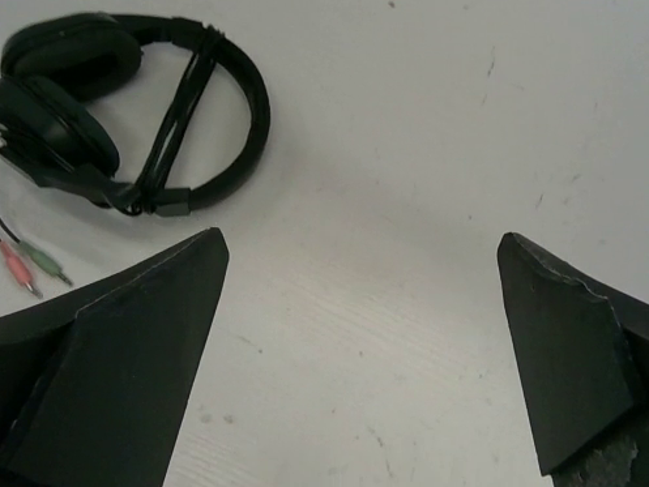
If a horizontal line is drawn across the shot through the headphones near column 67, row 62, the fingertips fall below it.
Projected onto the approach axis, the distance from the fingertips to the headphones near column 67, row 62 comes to 8.2 inches.
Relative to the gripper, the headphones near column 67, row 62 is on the left.
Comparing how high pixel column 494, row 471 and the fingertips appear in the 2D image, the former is lower.
